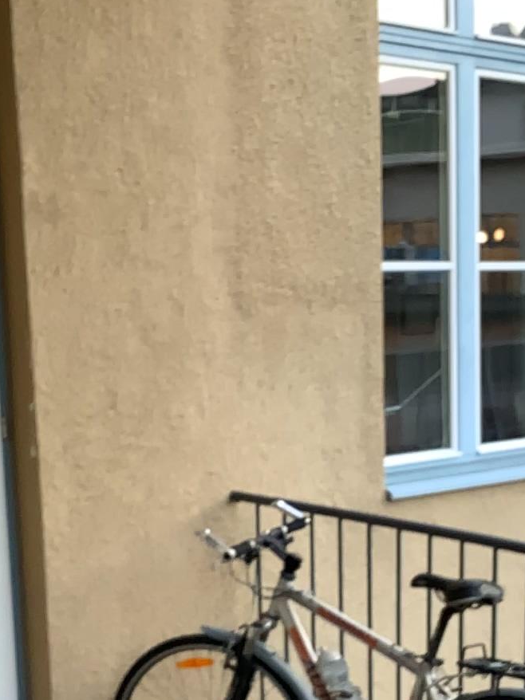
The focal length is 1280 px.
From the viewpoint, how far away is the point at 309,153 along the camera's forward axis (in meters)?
4.39

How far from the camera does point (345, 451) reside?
14.6 ft

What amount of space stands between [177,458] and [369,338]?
34.1 inches

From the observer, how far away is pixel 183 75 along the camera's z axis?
4.07 m

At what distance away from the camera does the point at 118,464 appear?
3.93m

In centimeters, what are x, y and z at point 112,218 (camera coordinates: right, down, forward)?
(-45, -39, 392)

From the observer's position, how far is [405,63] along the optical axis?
4.93 metres

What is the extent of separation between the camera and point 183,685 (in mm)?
3977

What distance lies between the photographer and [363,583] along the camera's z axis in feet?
13.8

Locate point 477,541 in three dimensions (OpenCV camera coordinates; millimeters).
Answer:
(530, 472, 3129)

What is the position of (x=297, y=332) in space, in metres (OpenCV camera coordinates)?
(0.12, -0.06, 4.37)

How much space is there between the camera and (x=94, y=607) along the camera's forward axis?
153 inches

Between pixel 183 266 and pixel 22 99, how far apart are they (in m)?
0.71

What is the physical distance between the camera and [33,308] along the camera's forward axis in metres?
3.74
